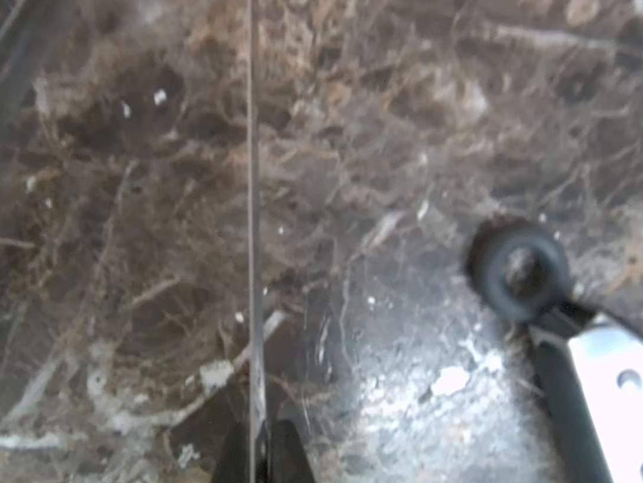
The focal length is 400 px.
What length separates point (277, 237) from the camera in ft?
0.340

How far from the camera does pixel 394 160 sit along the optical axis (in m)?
0.106

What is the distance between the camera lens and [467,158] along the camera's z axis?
4.30 inches

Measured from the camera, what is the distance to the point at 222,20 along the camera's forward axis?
0.095 m

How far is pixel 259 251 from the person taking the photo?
10.3cm

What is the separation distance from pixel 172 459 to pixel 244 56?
0.103 metres

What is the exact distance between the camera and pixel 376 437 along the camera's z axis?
0.114m

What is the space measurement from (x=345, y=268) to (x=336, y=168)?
0.025 meters

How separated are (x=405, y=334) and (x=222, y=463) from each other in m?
0.056

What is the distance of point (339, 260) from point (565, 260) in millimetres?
58

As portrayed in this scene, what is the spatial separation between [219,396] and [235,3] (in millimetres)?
96

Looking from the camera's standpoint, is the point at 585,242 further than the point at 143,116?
Yes

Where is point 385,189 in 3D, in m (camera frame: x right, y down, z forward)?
(0.016, -0.013, 0.107)

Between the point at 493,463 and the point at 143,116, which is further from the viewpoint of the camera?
the point at 493,463

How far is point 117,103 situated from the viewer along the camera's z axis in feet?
0.305

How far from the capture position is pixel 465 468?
119 millimetres

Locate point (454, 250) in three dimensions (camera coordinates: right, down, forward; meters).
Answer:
(0.034, 0.002, 0.111)

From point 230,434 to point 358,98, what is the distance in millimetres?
86

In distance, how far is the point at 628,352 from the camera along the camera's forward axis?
0.102m

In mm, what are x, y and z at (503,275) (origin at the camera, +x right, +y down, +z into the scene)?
(46, 8, 111)
